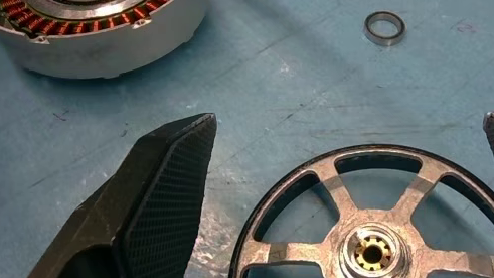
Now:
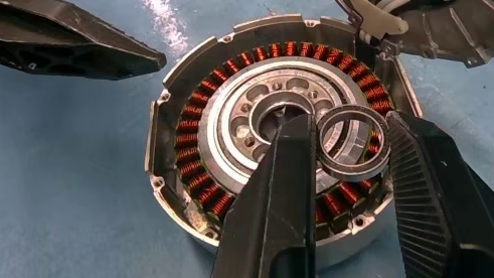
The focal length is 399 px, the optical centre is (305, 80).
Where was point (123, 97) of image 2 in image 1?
out of view
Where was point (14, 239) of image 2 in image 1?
out of view
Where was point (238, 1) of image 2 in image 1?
out of view
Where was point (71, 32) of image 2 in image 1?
out of view
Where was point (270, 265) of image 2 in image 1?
on the gripper
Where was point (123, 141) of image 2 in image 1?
out of view
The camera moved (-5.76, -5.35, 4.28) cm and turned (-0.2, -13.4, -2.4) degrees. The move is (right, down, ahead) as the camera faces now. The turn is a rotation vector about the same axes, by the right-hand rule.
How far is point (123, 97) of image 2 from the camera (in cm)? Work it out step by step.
Match in image 1: out of view, so can't triangulate
Estimated depth: about 19.2 cm
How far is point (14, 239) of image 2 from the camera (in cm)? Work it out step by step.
Match in image 1: out of view, so can't triangulate
Estimated depth: about 15.5 cm
